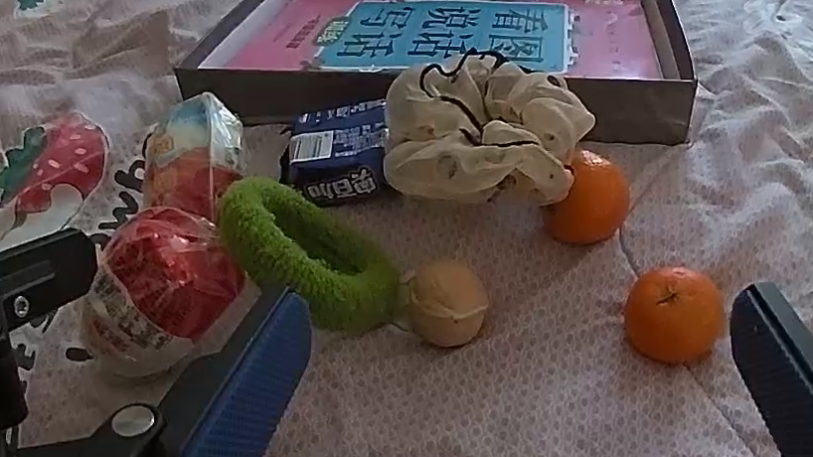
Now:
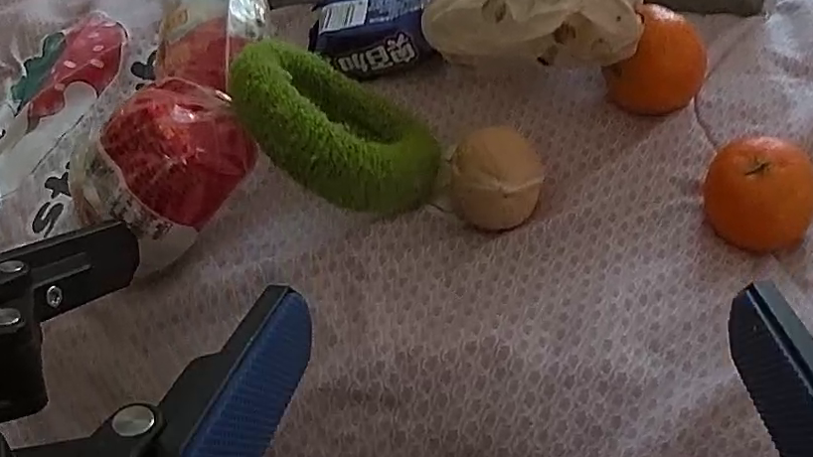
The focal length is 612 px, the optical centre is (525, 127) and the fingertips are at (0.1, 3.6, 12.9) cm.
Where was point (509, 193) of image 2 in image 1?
[459, 319]
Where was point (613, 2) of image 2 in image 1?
[547, 162]
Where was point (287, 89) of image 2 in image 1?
[273, 231]
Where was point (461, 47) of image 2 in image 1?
[418, 191]
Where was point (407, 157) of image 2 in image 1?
[373, 288]
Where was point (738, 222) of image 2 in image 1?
[652, 341]
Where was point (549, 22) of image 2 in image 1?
[493, 177]
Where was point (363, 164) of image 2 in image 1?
[337, 296]
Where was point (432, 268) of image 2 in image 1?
[395, 379]
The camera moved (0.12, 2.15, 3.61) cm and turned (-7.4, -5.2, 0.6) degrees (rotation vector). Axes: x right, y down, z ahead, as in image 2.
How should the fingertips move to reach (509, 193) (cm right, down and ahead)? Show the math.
Same point in image 1: (459, 319)
Lens distortion: too large to triangulate
Estimated depth ≈ 18.1 cm
Right of the camera = (x − centre x) × depth ÷ focal length = (509 − 525) × 18.1 ÷ 612 = -0.5 cm
Down from the camera = (y − centre y) × depth ÷ focal length = (193 − 127) × 18.1 ÷ 612 = 2.0 cm
From the fingertips = (right, down, depth) − fingertips = (-0.5, 2.0, 18.1) − (0.1, 3.6, 12.9) = (-0.6, -1.6, 5.2) cm
Between the fingers? no
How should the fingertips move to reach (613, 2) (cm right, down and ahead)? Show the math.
Same point in image 1: (547, 162)
Lens distortion: small
Without the rotation = (547, 162) rotated by (7.4, 5.2, -0.6) degrees = (603, 82)
Disparity in y = 82 − 2 = 80 px
Pixels from centre = 82 − 127 = -45 px
Depth = (focal length × move down − pixels from centre × move ahead) ÷ disparity = (612 × 2.15 − (-45) × 3.61) ÷ 80 = (1315.8 − (-162.45)) ÷ 80 = 1478.25 ÷ 80 = 18.5 cm
Right of the camera = (x − centre x) × depth ÷ focal length = (613 − 525) × 18.5 ÷ 612 = 2.7 cm
Down from the camera = (y − centre y) × depth ÷ focal length = (2 − 127) × 18.5 ÷ 612 = -3.8 cm
From the fingertips = (right, down, depth) − fingertips = (2.7, -3.8, 18.5) − (0.1, 3.6, 12.9) = (2.6, -7.4, 5.6) cm
Between the fingers? no
